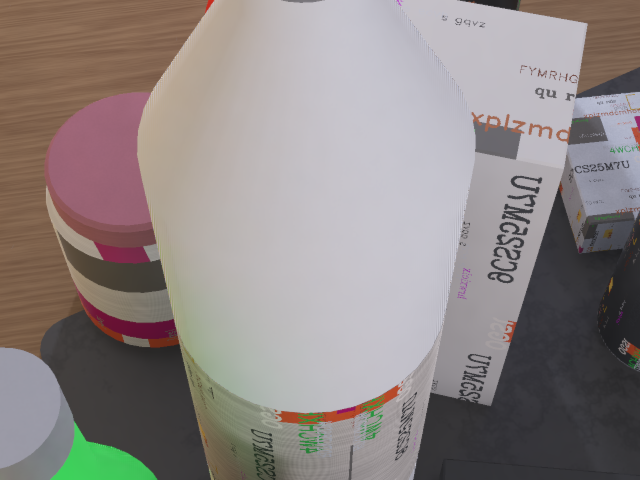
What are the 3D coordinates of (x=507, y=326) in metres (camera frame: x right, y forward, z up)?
(0.074, 0.437, -0.034)

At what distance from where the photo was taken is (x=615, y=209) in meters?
0.525

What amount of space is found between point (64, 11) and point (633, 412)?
38.0 cm

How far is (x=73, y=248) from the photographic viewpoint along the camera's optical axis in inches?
17.87

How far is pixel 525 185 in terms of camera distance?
360mm

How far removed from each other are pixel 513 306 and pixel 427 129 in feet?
0.575

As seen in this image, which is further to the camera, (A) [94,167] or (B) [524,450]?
(B) [524,450]

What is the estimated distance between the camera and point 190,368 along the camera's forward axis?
0.354 meters

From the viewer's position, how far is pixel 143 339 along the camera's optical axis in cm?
50.3

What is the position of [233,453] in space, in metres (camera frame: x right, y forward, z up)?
(-0.030, 0.380, -0.073)

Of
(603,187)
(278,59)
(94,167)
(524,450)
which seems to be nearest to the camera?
(278,59)

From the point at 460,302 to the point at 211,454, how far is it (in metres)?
0.111

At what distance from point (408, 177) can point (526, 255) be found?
14.3cm

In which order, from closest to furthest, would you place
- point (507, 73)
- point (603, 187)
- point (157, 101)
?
point (157, 101), point (507, 73), point (603, 187)

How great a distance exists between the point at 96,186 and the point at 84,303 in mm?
82

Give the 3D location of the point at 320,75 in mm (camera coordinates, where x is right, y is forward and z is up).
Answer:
(0, 240, 36)

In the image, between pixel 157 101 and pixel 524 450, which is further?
pixel 524 450

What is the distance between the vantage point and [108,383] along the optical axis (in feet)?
1.660

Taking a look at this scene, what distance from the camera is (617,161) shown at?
0.541m

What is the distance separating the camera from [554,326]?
52.2 cm

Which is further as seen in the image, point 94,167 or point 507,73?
point 94,167

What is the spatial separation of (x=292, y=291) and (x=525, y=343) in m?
0.269

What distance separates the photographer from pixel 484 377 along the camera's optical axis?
0.478 metres
